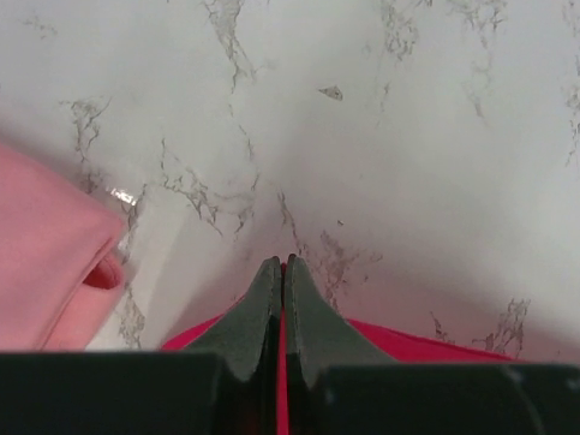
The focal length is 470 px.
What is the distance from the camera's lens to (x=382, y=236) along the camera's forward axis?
234 millimetres

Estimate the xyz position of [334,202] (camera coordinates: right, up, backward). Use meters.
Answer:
(0.021, 0.007, -0.228)

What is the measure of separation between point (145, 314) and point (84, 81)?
10.8cm

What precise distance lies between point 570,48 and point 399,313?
16.3cm

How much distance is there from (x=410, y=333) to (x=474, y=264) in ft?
0.160

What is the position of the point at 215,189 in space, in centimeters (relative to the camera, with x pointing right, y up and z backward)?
(-3.4, 1.3, -21.8)

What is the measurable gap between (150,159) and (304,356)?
15.8 cm

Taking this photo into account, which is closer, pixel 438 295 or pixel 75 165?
pixel 75 165

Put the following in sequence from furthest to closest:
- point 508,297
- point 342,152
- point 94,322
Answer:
point 508,297, point 342,152, point 94,322

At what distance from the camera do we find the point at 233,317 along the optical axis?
0.319ft

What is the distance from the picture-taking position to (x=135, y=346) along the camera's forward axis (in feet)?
0.720

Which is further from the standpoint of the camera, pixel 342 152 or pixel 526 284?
pixel 526 284

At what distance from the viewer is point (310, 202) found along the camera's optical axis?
22.6 centimetres

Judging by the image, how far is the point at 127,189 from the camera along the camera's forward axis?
21.2 centimetres

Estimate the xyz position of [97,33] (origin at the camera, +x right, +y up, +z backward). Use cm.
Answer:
(-8.4, 8.0, -20.3)

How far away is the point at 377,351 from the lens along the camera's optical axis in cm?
7.8

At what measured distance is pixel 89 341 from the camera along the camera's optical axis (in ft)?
0.669

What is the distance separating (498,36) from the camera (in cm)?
23.3

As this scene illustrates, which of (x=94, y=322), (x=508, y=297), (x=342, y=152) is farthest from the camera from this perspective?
(x=508, y=297)

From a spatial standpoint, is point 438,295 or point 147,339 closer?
point 147,339

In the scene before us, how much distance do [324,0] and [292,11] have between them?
0.016m

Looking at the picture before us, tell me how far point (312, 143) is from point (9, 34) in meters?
0.140

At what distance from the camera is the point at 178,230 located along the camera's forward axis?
0.712 ft
